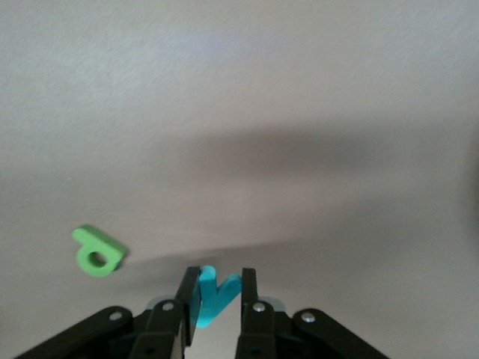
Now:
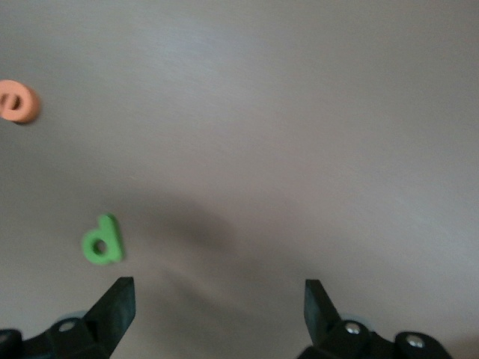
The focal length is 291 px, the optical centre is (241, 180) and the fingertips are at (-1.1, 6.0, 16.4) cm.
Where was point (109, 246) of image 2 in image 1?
[105, 254]
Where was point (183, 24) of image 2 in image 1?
out of view
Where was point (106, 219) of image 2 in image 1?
[80, 231]
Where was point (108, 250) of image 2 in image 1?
[107, 258]
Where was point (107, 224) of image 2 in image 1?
[85, 235]
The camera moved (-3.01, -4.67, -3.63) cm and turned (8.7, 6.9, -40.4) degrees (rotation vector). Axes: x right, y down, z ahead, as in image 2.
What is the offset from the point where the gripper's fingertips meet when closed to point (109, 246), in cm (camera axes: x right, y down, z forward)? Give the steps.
Match in image 1: (105, 254)
Lens distortion: small
With the camera's turn undone = (105, 254) rotated by (-8.7, -6.9, 40.4) degrees = (25, 175)
Parallax in x = 25 - 109 = -84 px
Pixels from centre = 25 - 241 = -216 px
Depth = (focal length * move right - pixels from centre * move ahead) / parallax = (291 * (-3.01) - (-216) * (-3.63)) / (-84) = (-875.91 - 784.08) / (-84) = -1659.99 / (-84) = 19.8 cm
Right of the camera ~ -9.1 cm
Down from the camera ~ 4.6 cm
Offset = (right, down, depth) - fingertips = (-9.1, 4.6, 19.8) - (-1.1, 6.0, 16.4) = (-8.0, -1.4, 3.4) cm
Between the fingers? no
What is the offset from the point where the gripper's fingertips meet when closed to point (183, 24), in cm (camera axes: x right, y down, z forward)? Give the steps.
Match in image 1: out of view, so can't triangulate
Depth ~ 19.2 cm
Right of the camera = (x - centre x) * depth / focal length = (183 - 241) * 19.2 / 291 = -3.8 cm
Down from the camera = (y - centre y) * depth / focal length = (24 - 180) * 19.2 / 291 = -10.3 cm
Offset = (right, down, depth) - fingertips = (-3.8, -10.3, 19.2) - (-1.1, 6.0, 16.4) = (-2.7, -16.3, 2.8) cm
Between the fingers? no
